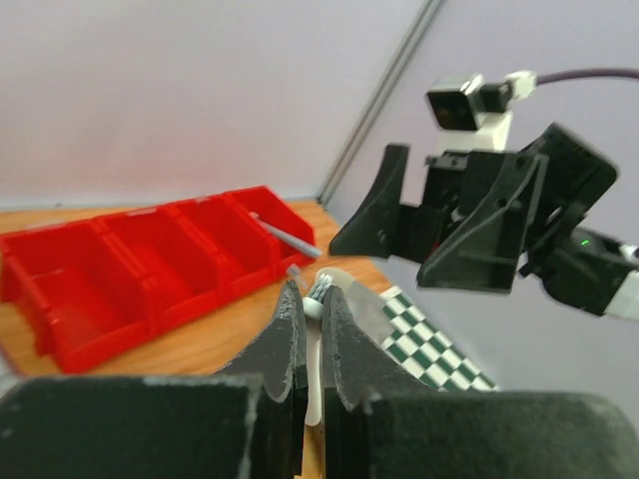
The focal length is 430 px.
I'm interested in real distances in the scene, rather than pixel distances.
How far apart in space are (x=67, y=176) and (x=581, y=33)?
88.0 cm

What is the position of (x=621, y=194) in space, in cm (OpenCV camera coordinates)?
(50.6, -7.6, 71.5)

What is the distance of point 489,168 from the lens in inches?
12.68

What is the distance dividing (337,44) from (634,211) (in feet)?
1.976

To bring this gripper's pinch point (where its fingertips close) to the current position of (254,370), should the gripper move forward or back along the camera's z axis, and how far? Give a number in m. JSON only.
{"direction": "back", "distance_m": 0.071}

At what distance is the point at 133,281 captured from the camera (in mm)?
536

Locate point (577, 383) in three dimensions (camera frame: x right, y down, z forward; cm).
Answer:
(47.9, 26.8, 78.9)

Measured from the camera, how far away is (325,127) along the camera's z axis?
38.61 inches

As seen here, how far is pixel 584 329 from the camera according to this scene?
2.535 ft

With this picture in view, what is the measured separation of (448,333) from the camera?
3.115 ft

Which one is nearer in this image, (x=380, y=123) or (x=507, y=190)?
(x=507, y=190)

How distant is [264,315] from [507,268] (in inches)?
18.35

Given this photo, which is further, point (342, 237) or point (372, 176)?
point (372, 176)

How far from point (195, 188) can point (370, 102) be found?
1.486 feet

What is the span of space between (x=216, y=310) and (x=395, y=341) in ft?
1.113

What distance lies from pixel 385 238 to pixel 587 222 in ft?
1.833

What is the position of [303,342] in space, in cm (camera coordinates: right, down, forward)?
(-0.4, 2.3, 9.5)

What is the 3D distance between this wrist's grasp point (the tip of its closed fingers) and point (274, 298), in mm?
604

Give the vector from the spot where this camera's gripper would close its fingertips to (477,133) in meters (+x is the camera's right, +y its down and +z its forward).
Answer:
(0.129, -0.105, 0.199)

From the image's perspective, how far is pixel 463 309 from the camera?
926mm

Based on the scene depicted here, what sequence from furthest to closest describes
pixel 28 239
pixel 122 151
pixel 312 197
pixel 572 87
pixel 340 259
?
pixel 312 197, pixel 340 259, pixel 572 87, pixel 122 151, pixel 28 239

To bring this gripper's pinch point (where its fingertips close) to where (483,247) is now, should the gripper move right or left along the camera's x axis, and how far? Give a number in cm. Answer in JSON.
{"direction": "right", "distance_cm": 11.3}

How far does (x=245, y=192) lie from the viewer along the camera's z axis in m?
0.809

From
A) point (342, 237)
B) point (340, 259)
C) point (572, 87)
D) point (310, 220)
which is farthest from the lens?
point (310, 220)

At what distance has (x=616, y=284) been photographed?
361mm

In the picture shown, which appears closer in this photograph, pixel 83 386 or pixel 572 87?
pixel 83 386

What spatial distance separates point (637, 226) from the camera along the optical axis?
0.703 m
